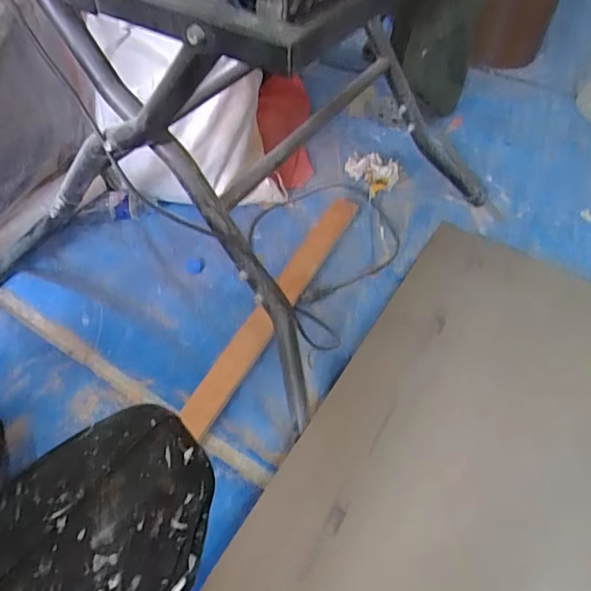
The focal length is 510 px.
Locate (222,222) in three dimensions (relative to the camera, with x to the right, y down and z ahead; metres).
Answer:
(-0.093, -0.093, 0.640)

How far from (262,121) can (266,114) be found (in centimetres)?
2.7

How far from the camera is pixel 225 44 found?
1.353 ft

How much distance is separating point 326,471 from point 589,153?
1137 mm

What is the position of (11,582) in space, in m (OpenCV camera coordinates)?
(-0.197, 0.199, 0.351)

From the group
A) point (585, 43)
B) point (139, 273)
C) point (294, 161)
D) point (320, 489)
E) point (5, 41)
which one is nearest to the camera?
point (320, 489)

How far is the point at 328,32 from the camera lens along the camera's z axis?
419 mm

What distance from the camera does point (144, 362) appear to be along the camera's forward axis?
34.52 inches

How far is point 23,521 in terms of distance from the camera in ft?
1.255

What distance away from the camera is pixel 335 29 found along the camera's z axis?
42.2cm

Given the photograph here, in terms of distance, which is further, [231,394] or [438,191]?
[438,191]

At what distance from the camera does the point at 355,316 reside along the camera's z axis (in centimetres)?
94.0

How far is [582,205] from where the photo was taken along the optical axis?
1180mm

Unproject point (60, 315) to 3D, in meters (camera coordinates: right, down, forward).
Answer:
(-0.421, 0.035, 0.909)

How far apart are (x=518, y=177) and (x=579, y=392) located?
0.635 meters

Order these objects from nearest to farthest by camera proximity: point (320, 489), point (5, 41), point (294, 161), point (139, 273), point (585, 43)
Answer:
point (320, 489)
point (5, 41)
point (139, 273)
point (294, 161)
point (585, 43)

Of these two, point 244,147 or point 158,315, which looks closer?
point 158,315

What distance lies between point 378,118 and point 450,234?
1.470 feet

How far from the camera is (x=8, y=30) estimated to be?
2.468 ft

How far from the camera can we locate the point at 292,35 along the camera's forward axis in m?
0.389

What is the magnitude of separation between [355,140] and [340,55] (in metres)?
0.417

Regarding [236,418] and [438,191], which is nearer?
[236,418]

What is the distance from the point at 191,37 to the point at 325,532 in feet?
1.879
